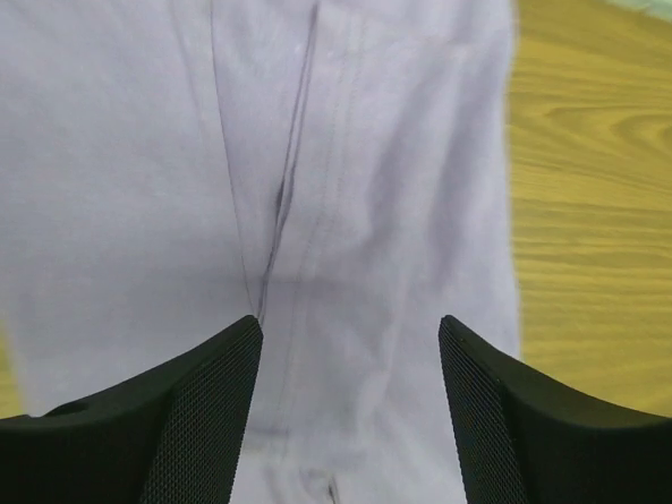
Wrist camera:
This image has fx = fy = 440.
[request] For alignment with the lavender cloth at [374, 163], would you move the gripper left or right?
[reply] Should be right.
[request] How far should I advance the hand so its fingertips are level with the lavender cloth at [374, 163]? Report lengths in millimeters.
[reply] 89 mm or so.
